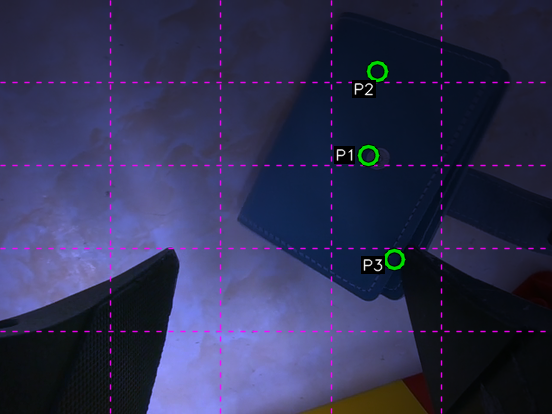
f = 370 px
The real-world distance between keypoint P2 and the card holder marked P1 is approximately 4 cm.
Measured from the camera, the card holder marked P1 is 15 cm away.
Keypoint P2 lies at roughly 15 cm from the camera.
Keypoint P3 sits 14 cm from the camera.
